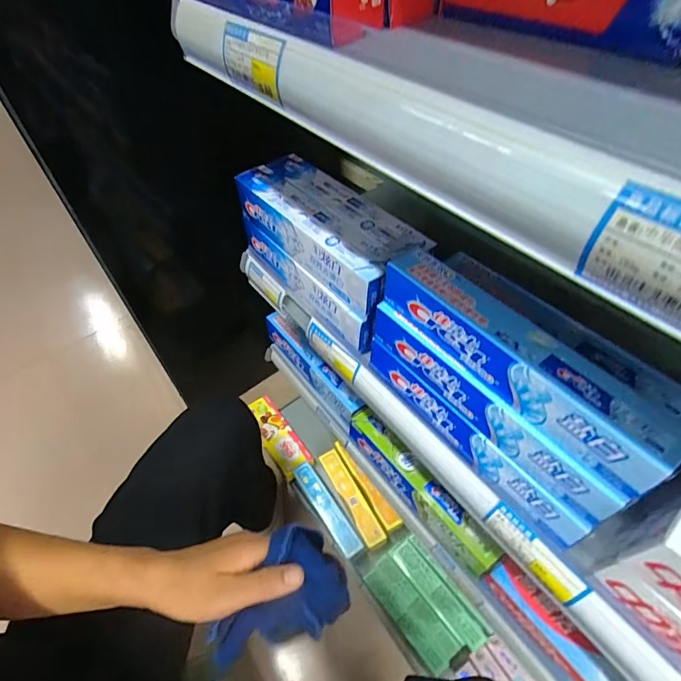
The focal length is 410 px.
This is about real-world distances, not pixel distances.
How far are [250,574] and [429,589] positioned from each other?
38.1cm

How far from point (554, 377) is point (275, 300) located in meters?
0.316

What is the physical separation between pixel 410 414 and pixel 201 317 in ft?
3.352

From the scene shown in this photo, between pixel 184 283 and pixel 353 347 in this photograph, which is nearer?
pixel 353 347

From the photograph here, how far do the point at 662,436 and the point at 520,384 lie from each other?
0.225 ft

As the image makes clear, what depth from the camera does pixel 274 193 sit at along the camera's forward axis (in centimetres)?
41.4

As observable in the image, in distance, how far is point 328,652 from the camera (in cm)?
74.3

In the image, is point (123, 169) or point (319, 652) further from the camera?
point (123, 169)

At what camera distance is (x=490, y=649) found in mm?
571

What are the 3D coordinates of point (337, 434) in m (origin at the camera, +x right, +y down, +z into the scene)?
(-0.008, 0.134, 0.593)

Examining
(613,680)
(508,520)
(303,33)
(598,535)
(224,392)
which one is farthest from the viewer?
(224,392)

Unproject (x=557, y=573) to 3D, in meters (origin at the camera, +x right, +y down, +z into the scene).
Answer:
(0.147, 0.160, 0.297)

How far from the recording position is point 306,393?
24.79 inches

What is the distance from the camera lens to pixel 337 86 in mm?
219

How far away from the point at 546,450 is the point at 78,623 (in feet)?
1.742

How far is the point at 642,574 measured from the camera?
0.241m

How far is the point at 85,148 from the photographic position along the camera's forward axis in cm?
106.9

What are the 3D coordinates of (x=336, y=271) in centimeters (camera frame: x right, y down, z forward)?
(-0.5, -6.1, 36.6)

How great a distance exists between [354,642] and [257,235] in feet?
2.377

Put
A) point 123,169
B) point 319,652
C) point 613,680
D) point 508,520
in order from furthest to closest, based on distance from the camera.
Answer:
point 123,169 > point 319,652 > point 613,680 > point 508,520

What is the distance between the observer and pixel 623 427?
226mm

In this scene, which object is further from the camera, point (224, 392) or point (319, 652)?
point (224, 392)

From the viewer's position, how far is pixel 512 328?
0.878 ft
